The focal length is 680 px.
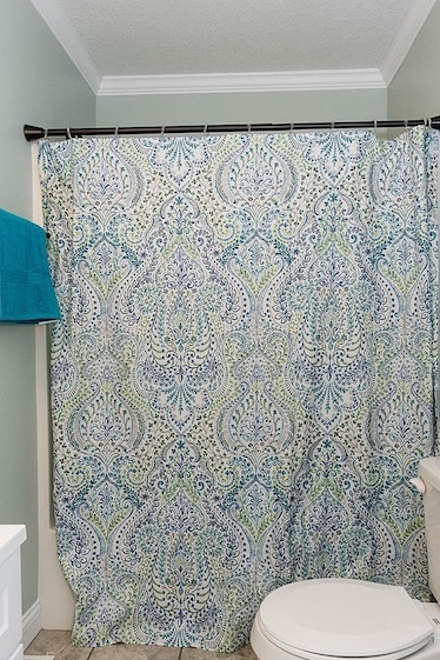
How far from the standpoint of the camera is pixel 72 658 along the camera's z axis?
92.0 inches

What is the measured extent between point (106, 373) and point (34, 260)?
0.49 m

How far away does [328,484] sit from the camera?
7.92 ft

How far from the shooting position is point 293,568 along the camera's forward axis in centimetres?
242

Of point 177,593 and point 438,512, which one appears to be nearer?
point 438,512

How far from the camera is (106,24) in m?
2.76

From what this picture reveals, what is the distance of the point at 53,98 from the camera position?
2.73 meters

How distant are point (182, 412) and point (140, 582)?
0.64 m

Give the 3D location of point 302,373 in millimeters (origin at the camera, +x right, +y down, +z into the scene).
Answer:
(295, 157, 2416)

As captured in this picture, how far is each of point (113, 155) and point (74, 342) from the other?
26.8 inches

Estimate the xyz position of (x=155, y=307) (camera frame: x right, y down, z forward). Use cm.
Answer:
(-23, -8, 243)

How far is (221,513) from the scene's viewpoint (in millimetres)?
2421

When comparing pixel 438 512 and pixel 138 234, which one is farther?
pixel 138 234

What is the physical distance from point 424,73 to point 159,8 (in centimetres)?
103

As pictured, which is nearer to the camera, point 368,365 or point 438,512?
point 438,512

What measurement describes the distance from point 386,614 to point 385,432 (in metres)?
0.84

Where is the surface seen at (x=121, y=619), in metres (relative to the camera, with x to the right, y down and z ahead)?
(-0.36, 1.06, 2.44)

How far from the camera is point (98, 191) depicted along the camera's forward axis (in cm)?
245

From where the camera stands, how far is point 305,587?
180cm

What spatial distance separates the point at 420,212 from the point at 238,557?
1.37 meters

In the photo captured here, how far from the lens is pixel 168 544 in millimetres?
2428
